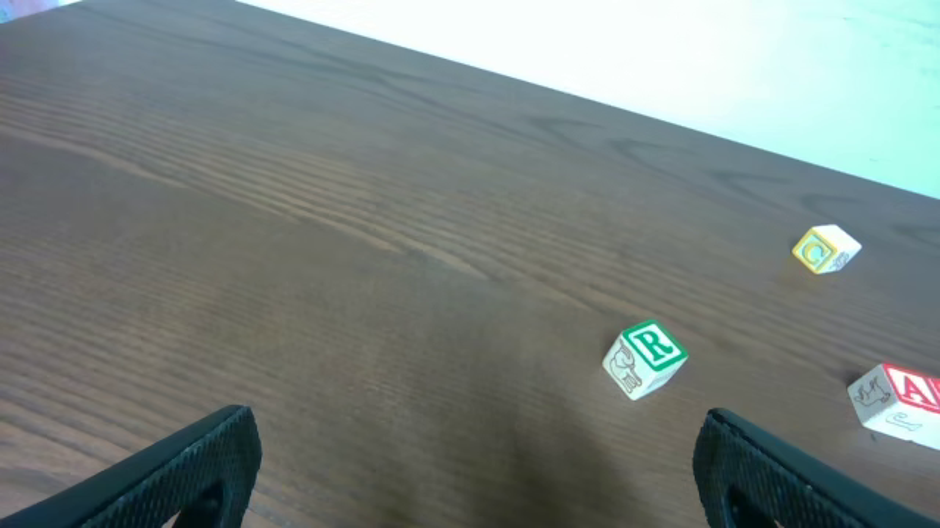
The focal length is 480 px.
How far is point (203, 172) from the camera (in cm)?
35.3
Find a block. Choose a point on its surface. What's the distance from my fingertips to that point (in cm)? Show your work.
Where the fingertips would meet: at (469, 433), depth: about 9.5 cm
Block: at (644, 358), depth: about 26.3 cm
Ahead = object depth - fingertip depth = 26.3 - 9.5 = 16.8 cm
Right of the fingertips: about 9.5 cm
Down from the fingertips: about 1.8 cm
Distance = sqrt(ahead^2 + right^2 + down^2) = sqrt(16.8^2 + 9.5^2 + 1.8^2) = 19.4 cm
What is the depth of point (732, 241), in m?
0.416
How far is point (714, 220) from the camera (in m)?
0.434
